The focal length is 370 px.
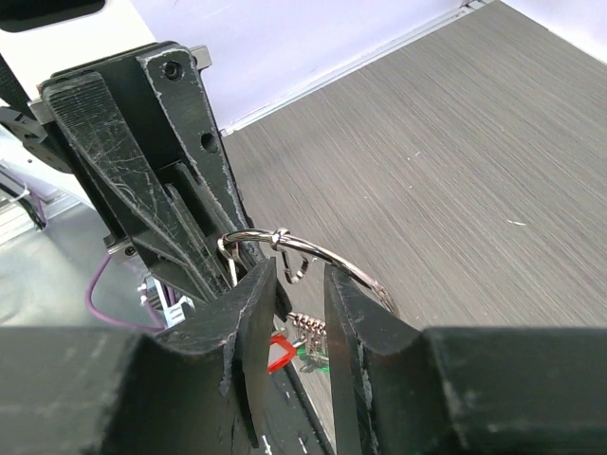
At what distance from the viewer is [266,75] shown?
2.458 ft

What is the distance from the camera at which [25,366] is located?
1.28 inches

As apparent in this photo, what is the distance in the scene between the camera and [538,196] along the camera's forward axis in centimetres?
54.1

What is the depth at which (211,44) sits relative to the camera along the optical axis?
2.131 feet

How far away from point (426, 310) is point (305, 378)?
0.18 metres

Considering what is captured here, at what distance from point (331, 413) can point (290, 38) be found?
0.65 m

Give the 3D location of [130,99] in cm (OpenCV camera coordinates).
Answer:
(-7.3, -5.4, 15.5)

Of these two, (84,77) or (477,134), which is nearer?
(84,77)

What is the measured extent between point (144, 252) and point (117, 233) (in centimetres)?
1.9

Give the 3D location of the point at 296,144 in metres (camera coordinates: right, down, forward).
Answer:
(-0.015, -0.150, 0.676)

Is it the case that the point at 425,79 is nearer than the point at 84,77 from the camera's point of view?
No

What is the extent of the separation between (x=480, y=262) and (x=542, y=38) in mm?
491

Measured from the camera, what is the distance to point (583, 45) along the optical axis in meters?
0.67

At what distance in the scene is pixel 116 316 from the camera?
1.869ft

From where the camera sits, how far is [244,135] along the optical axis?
0.71 m

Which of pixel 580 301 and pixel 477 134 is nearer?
pixel 580 301

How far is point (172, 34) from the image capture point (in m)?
0.61
